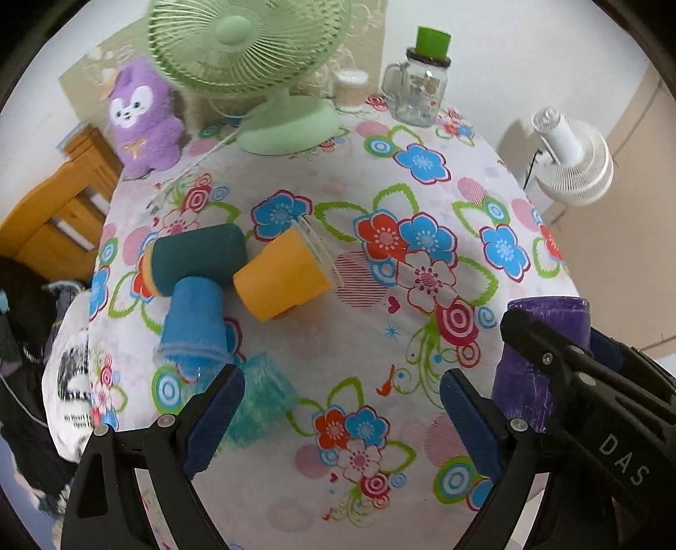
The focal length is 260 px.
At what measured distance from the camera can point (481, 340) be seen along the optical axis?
24.7 cm

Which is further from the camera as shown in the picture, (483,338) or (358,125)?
(358,125)

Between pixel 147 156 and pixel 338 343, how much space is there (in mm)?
419

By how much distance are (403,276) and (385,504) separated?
0.783 ft

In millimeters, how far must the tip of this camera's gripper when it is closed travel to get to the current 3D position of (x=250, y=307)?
110

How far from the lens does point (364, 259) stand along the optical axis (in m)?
0.278

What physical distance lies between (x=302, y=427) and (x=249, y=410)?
0.229 feet

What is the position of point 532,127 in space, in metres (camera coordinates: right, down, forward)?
(0.624, -0.540, 0.533)

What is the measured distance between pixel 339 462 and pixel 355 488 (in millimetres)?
32

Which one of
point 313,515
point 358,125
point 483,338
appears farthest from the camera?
point 358,125

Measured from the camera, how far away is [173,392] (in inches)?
8.70

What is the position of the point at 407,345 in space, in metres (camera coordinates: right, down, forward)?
(0.066, 0.050, 0.245)

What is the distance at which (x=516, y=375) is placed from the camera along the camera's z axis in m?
0.101

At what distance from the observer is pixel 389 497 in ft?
0.628

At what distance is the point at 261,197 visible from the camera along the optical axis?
1.007 ft

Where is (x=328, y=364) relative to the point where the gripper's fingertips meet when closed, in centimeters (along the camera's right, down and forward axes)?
(-1.0, 3.1, 10.8)

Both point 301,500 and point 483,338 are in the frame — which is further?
point 483,338

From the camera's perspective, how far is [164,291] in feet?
0.728

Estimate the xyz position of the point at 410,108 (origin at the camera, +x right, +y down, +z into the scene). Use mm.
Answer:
(117, -308, 339)

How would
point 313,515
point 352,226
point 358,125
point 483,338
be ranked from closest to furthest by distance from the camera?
point 313,515 → point 483,338 → point 352,226 → point 358,125

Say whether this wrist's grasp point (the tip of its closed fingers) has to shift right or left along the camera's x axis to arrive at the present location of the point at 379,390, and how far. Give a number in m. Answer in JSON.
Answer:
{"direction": "right", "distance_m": 0.037}

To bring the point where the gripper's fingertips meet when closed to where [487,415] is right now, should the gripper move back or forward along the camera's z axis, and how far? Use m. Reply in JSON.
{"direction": "back", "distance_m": 0.057}

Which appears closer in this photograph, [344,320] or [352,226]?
[344,320]

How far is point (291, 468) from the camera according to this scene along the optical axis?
20.2 centimetres

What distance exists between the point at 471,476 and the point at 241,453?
235mm

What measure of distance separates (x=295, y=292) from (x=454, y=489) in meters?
0.255

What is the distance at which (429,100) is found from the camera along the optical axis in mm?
316
